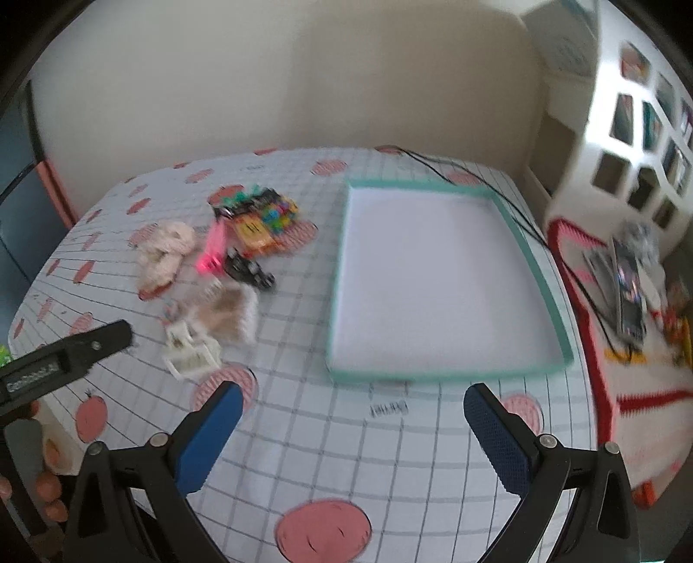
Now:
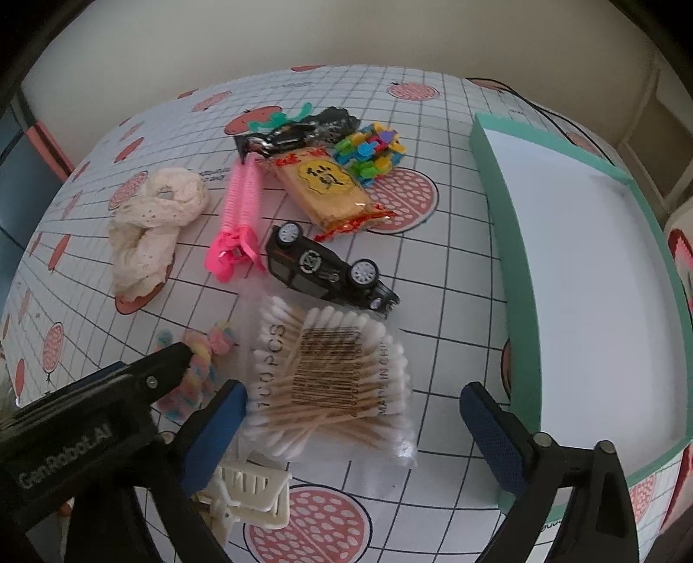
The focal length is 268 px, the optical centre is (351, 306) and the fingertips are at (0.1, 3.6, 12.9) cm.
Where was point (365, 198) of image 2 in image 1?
[269, 238]
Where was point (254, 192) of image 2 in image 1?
[222, 236]
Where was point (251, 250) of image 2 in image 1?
[219, 263]
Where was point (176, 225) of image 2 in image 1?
[180, 253]
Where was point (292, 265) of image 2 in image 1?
[232, 265]
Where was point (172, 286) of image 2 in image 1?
[176, 284]
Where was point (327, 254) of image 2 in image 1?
[245, 261]
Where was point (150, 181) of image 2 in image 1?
[166, 228]
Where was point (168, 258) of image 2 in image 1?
[175, 270]
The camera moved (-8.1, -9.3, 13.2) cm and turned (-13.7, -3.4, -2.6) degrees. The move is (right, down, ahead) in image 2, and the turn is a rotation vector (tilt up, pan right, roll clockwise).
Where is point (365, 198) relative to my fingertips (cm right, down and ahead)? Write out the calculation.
In image 1: (269, 238)
Lens distortion: too large to triangulate
Depth by eye ≈ 14.1 cm
Right of the camera ≈ 0.8 cm
Down from the camera ≈ -6.0 cm
Offset = (right, down, depth) − fingertips = (0.8, -6.0, 14.1) − (0.1, 3.6, 12.9) = (0.7, -9.6, 1.2) cm
Between the fingers? no
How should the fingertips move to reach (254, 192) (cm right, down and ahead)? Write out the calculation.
In image 1: (222, 236)
Lens distortion: too large to triangulate
Depth by eye ≈ 15.5 cm
Right of the camera ≈ -6.3 cm
Down from the camera ≈ -7.4 cm
Offset = (right, down, depth) − fingertips = (-6.3, -7.4, 15.5) − (0.1, 3.6, 12.9) = (-6.4, -11.0, 2.6) cm
Between the fingers? no
